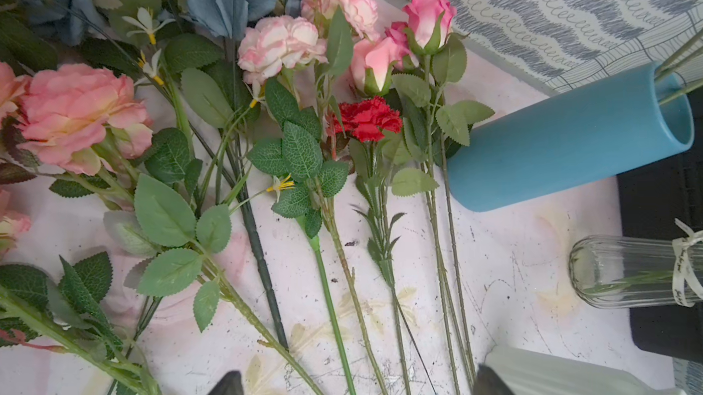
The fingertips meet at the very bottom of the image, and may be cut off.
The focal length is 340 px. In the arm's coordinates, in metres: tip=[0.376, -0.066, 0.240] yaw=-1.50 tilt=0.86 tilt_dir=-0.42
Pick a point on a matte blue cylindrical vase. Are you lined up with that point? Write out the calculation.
Matte blue cylindrical vase: at (601, 129)
Where the gripper would land if it went straight down: (231, 326)
Gap right in the picture ~ 0.246 m
Gap up in the picture ~ 0.146 m
Picture right, in the arm's axes = (cos(yaw), sin(yaw)) = (cos(-1.50), sin(-1.50)) = (0.071, -0.997)
Picture up, in the arm's axes = (-sin(yaw), cos(yaw)) = (0.997, 0.071)
Move = gap right * picture right + gap up * picture up = 0.246 * (0.071, -0.997) + 0.146 * (0.997, 0.071) = (0.163, -0.235) m
New position = tip + move = (0.376, -0.066) + (0.163, -0.235) = (0.539, -0.301) m
Length of the move = sqrt(0.163**2 + (-0.235)**2) = 0.286 m
Lined up (within 0.02 m)? 0.286 >= 0.02, so no
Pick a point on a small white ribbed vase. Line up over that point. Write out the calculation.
Small white ribbed vase: at (578, 392)
Where the gripper would land if it went straight down: (231, 326)
Gap right in the picture ~ 0.292 m
Gap up in the picture ~ -0.059 m
Picture right, in the arm's axes = (cos(yaw), sin(yaw)) = (cos(-1.50), sin(-1.50)) = (0.071, -0.997)
Picture up, in the arm's axes = (-sin(yaw), cos(yaw)) = (0.997, 0.071)
Move = gap right * picture right + gap up * picture up = 0.292 * (0.071, -0.997) + (-0.059) * (0.997, 0.071) = (-0.038, -0.295) m
New position = tip + move = (0.376, -0.066) + (-0.038, -0.295) = (0.338, -0.361) m
Length of the move = sqrt((-0.038)**2 + (-0.295)**2) = 0.297 m
Lined up to begin with (within 0.02 m)? 0.297 >= 0.02, so no
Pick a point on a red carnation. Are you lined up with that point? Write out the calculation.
Red carnation: at (367, 117)
Where the gripper would land if it went straight down: (231, 326)
Gap right in the picture ~ 0.094 m
Gap up in the picture ~ 0.173 m
Picture right, in the arm's axes = (cos(yaw), sin(yaw)) = (cos(-1.50), sin(-1.50)) = (0.071, -0.997)
Picture up, in the arm's axes = (-sin(yaw), cos(yaw)) = (0.997, 0.071)
Move = gap right * picture right + gap up * picture up = 0.094 * (0.071, -0.997) + 0.173 * (0.997, 0.071) = (0.179, -0.081) m
New position = tip + move = (0.376, -0.066) + (0.179, -0.081) = (0.555, -0.147) m
Length of the move = sqrt(0.179**2 + (-0.081)**2) = 0.196 m
Lined up (within 0.02 m)? 0.196 >= 0.02, so no
